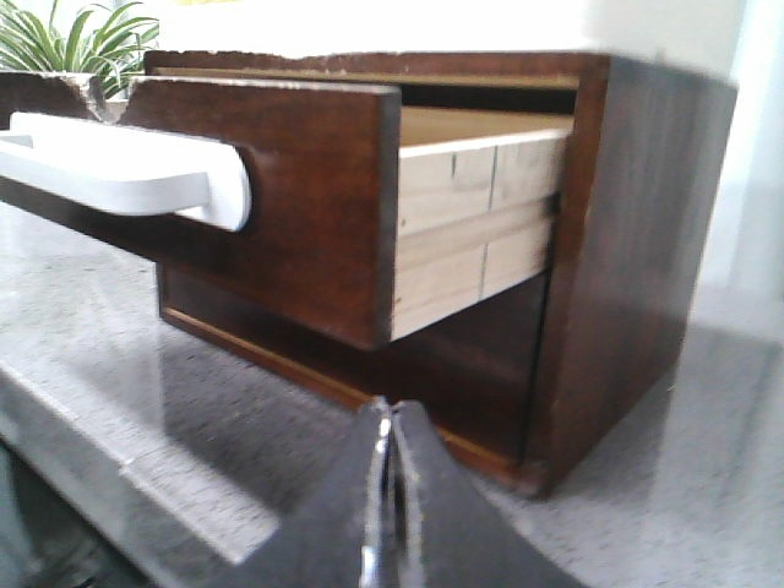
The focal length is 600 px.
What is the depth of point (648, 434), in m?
0.37
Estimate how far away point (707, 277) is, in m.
0.71
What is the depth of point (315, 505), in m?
0.08
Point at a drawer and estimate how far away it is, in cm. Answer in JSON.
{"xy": [398, 214], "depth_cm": 18.3}
